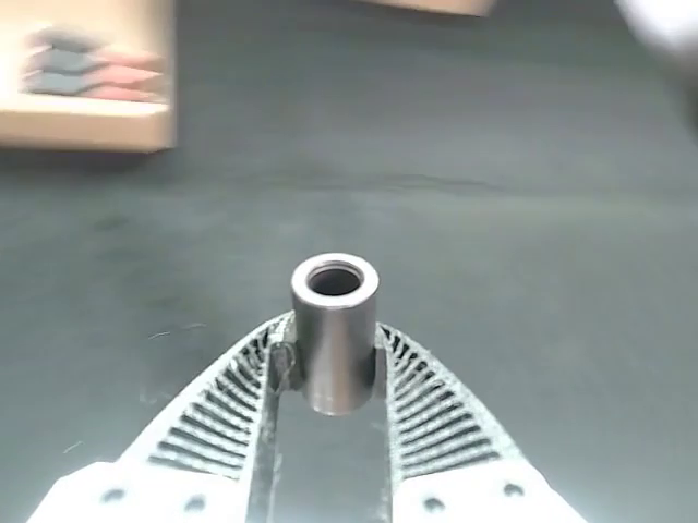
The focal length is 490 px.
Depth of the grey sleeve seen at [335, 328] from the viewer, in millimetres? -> 110 millimetres
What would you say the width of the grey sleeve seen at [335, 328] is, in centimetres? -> 1.9 centimetres
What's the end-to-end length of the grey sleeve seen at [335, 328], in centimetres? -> 4.1 centimetres
